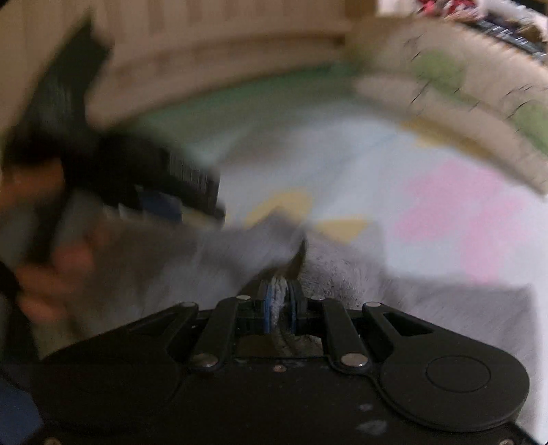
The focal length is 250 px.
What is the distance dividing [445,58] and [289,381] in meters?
0.635

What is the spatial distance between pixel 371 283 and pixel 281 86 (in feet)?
2.683

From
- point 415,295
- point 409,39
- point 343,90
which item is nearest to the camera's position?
point 415,295

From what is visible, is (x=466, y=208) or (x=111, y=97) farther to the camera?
(x=111, y=97)

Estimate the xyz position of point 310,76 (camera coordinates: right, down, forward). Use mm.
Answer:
(110, -584, 862)

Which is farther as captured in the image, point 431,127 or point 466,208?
point 431,127

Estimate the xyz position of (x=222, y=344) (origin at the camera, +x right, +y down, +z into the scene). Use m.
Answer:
(-0.016, 0.031, 0.063)

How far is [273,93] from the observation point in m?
0.792

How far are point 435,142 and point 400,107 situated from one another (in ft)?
0.402

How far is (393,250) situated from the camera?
0.275 metres

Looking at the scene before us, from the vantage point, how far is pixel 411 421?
0.120 ft

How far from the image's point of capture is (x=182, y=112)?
2.162ft

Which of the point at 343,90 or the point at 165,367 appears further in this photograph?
the point at 343,90

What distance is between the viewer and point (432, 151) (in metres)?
0.495

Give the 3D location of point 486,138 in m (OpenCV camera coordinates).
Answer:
(0.438, -0.194, 0.397)

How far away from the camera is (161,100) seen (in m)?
0.612

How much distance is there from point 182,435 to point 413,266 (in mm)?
276

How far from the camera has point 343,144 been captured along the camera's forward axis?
0.484 m

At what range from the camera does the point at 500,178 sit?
407mm

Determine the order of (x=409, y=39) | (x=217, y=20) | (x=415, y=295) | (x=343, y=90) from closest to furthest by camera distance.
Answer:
1. (x=415, y=295)
2. (x=409, y=39)
3. (x=217, y=20)
4. (x=343, y=90)

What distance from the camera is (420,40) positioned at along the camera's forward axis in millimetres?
409

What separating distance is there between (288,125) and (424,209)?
36.0cm

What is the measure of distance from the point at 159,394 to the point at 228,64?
0.846 metres
